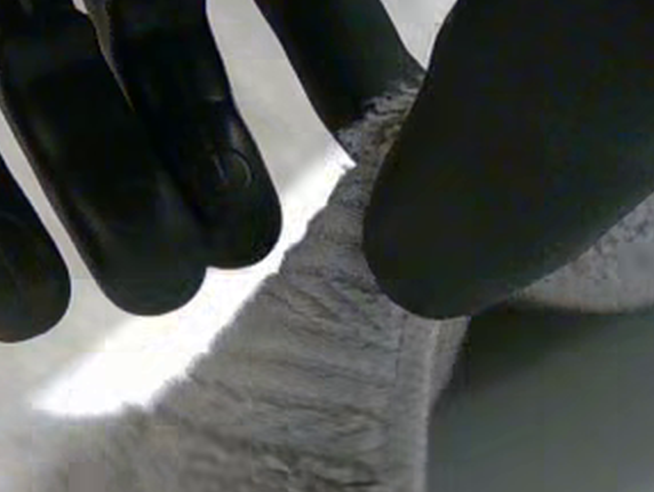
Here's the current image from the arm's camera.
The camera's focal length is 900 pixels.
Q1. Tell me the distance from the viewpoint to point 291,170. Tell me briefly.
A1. From the lens, point 291,170 is about 27.2in away.

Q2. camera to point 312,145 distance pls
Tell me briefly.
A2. The picture puts point 312,145 at a depth of 27.5in.

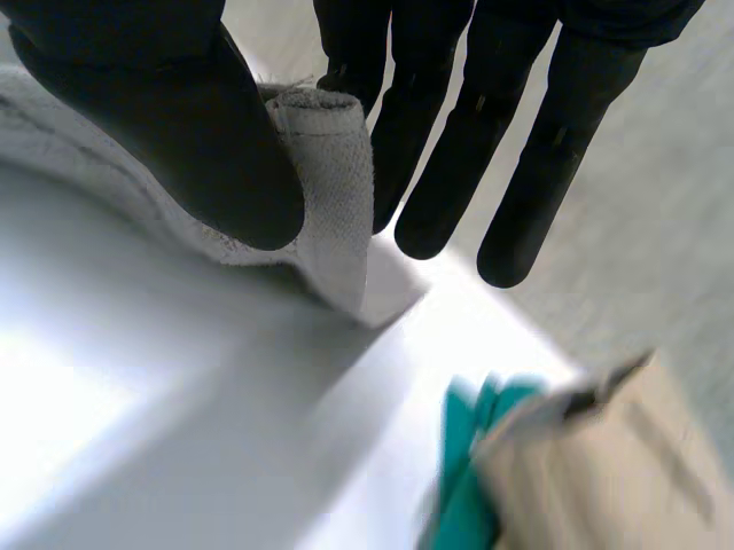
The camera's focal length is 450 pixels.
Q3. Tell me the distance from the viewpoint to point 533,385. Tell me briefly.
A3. From the lens, point 533,385 is about 14.3in away.

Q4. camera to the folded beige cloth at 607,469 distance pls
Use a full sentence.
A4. The picture puts the folded beige cloth at 607,469 at a depth of 6.3in.

